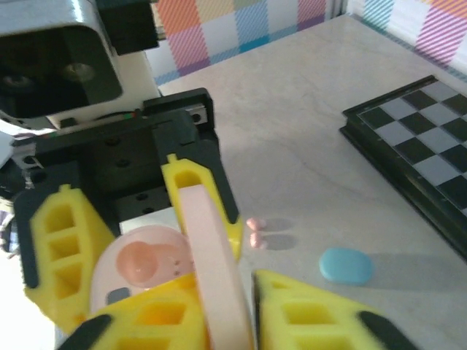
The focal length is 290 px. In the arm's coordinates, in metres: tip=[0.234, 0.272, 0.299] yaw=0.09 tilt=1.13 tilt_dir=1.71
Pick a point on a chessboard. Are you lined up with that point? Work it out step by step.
Chessboard: at (416, 138)
Where the gripper would land if lowered vertically: (234, 284)
Offset right in the picture ≈ 0.243 m
Offset up in the picture ≈ 0.269 m
Picture right, in the arm's axes = (cos(yaw), sin(yaw)) = (cos(0.09), sin(0.09)) = (0.996, 0.090)
Picture up, in the arm's axes = (-sin(yaw), cos(yaw)) = (-0.090, 0.996)
Move = offset right * picture right + offset up * picture up = 0.243 * (0.996, 0.090) + 0.269 * (-0.090, 0.996) = (0.218, 0.290) m
Target = tip + move = (0.234, 0.272) + (0.218, 0.290) = (0.452, 0.562) m
Distance to move = sqrt(0.218^2 + 0.290^2) = 0.363 m
Lined up (within 0.02 m)? 0.363 >= 0.02, so no
